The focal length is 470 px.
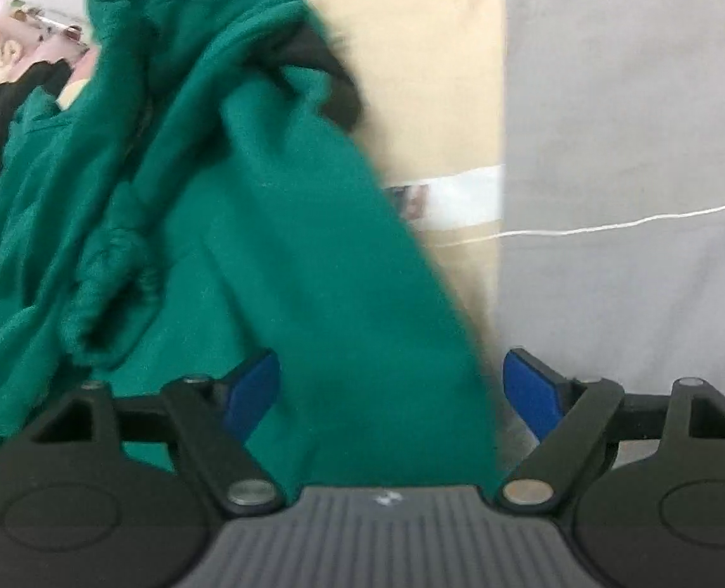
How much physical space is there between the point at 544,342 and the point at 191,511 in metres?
0.146

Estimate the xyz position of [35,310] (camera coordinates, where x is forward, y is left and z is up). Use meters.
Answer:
(0.256, 0.214, -0.015)

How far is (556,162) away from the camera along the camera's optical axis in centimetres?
18.7

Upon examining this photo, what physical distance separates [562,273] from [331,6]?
0.936ft

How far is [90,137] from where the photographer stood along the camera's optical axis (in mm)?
274

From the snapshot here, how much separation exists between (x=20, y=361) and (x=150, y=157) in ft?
0.537

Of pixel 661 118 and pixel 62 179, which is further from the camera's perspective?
pixel 62 179

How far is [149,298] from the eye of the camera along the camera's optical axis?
0.260 metres

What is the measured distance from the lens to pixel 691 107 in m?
0.155

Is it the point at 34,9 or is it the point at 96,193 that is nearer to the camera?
the point at 96,193

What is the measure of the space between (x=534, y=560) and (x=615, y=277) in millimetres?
140

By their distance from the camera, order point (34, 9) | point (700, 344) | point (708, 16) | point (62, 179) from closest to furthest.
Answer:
point (700, 344) < point (708, 16) < point (62, 179) < point (34, 9)

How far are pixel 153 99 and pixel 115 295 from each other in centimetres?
15.5

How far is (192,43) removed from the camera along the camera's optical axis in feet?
1.002

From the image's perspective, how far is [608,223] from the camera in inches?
6.53

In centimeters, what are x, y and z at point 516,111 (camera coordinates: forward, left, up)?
(20.7, -7.4, 8.8)

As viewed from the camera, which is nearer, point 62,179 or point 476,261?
point 476,261

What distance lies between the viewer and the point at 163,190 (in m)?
0.281

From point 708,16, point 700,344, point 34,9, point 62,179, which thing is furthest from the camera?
point 34,9

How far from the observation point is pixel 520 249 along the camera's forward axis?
0.183 metres

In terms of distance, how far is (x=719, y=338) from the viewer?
5.15 inches

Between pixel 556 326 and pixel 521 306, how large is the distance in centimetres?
1.6

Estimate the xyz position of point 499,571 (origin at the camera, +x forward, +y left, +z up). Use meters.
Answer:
(0.046, -0.015, -0.032)
